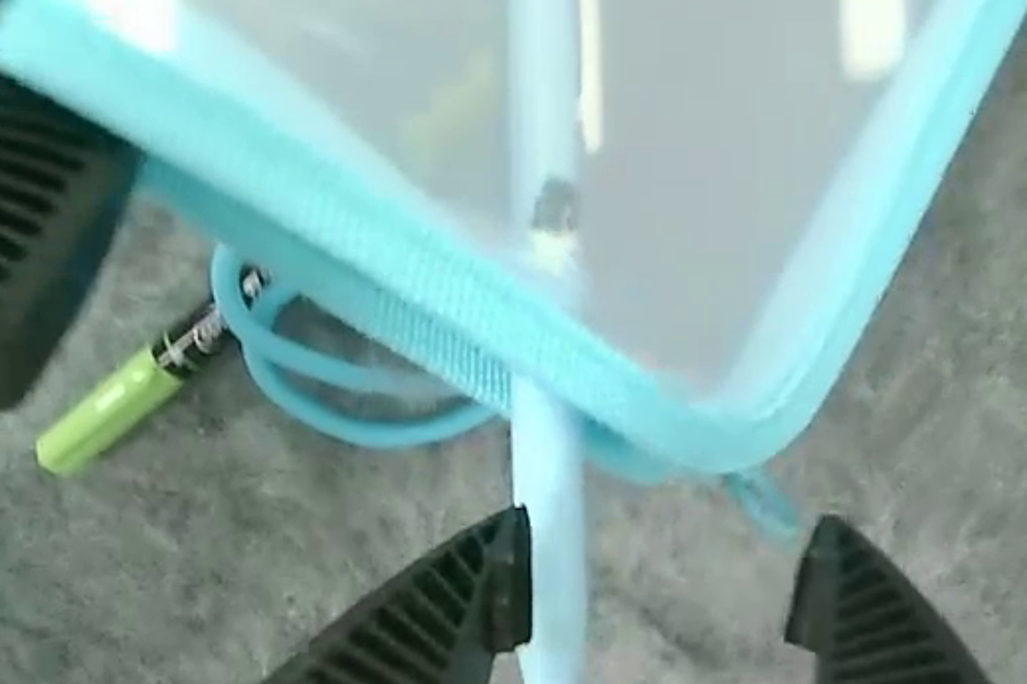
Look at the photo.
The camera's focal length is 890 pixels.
What is the maximum extent of the green pen?
A: 2.8 centimeters B: 5.7 centimeters
B
How far should the jaws open to grab the green pen?
1.2 centimeters
How far does the green pen lie from the point of view of this shot?
A: 21.0 centimeters B: 45.2 centimeters
A
